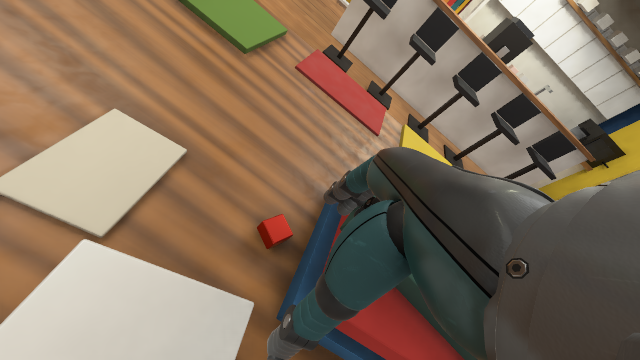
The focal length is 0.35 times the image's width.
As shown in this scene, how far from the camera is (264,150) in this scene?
15.06 inches

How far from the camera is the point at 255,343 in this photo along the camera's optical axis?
24.3 centimetres

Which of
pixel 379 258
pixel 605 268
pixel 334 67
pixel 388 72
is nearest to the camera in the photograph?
pixel 605 268

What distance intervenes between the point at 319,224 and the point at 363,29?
3.295 metres

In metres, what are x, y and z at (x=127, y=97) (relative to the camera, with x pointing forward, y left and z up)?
(0.304, 0.243, 0.104)

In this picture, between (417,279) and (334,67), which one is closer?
(417,279)

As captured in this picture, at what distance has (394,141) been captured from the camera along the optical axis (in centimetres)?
65.1

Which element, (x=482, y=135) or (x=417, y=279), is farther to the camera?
(x=482, y=135)

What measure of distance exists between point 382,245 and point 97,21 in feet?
1.593

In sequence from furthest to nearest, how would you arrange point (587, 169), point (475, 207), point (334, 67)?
point (587, 169) > point (334, 67) > point (475, 207)

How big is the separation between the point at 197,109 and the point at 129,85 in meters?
0.082

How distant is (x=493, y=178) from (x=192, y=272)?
0.268 m

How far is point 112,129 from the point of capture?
26.9 centimetres

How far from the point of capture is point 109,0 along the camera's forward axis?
369 mm

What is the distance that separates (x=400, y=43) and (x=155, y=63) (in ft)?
10.589

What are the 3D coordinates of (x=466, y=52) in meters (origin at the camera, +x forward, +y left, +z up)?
(2.794, -1.697, 1.477)

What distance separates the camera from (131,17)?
375 mm

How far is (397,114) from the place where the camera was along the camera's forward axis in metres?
2.938

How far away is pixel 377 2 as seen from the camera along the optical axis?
2.332 meters

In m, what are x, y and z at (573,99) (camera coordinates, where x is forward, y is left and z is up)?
(4.183, -4.395, 1.396)

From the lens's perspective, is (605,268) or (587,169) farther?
(587,169)

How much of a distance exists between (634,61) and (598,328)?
5915 millimetres

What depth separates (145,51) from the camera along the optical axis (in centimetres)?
35.6
